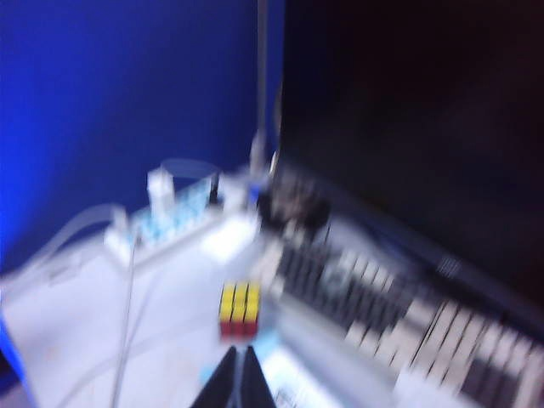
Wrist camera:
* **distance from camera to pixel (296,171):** 25 in
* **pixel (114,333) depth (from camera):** 24 in
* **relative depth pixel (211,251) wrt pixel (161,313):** 4 in
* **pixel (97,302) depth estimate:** 26 in
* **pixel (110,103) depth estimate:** 25 in
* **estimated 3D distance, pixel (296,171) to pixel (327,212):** 7 in
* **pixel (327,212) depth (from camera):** 31 in
